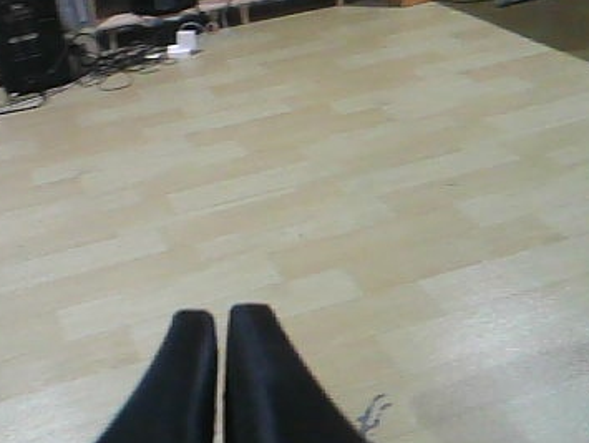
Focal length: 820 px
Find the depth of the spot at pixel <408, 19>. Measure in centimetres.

Around 336 centimetres.

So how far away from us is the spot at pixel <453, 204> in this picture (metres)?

Around 2.02 metres.

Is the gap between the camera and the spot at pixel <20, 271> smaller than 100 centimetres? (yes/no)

No.

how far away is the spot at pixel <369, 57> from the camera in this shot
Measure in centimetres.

Around 301 centimetres.

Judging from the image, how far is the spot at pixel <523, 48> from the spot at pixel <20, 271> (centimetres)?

Around 193 centimetres.

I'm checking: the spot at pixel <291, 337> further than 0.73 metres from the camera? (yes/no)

Yes.

